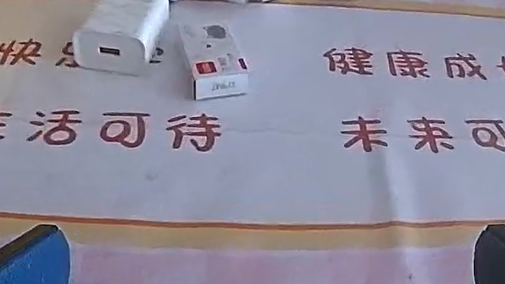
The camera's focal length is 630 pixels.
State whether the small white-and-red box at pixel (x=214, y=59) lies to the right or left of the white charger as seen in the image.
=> right
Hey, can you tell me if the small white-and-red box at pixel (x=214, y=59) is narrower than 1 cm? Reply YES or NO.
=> NO
